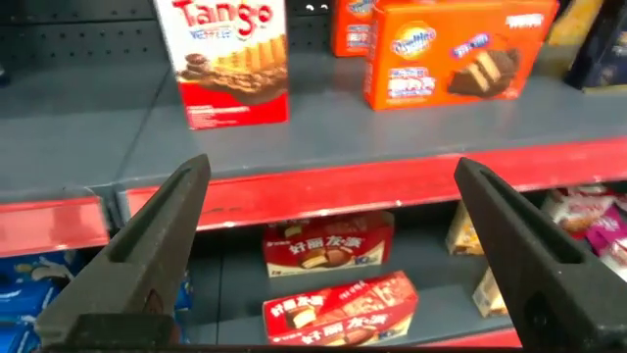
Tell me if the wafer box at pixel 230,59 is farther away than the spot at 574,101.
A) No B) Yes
A
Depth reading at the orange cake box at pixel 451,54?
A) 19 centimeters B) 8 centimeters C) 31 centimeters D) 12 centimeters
C
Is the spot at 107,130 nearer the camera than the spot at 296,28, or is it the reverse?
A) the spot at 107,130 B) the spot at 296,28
A
